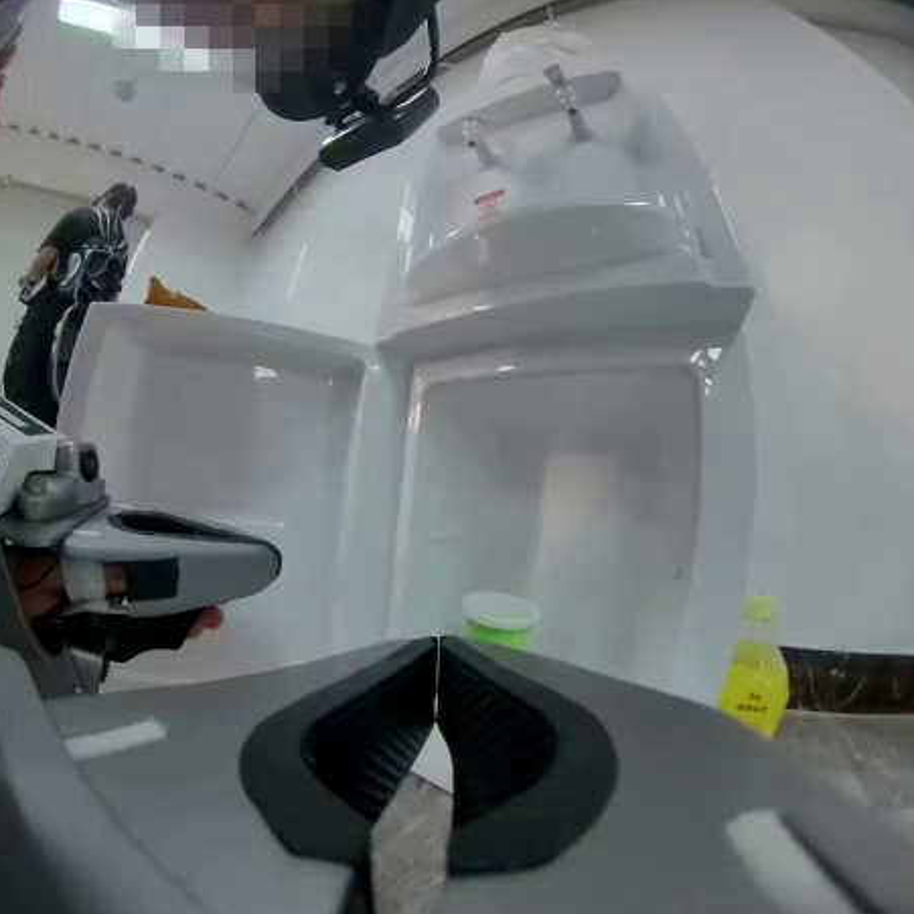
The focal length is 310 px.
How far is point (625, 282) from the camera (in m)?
0.15
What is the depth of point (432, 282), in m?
0.21
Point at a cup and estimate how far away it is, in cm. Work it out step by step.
Location: (501, 623)
Edges: (462, 612), (534, 626)
Span in the image = √((534 − 462)² + (626 − 612)²) = 73 px
Physical span ≈ 6.1 cm
Distance from the camera = focal length × physical span ÷ span in the image = 310 × 6.1 ÷ 73 = 25.9 cm
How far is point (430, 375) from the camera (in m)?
0.27
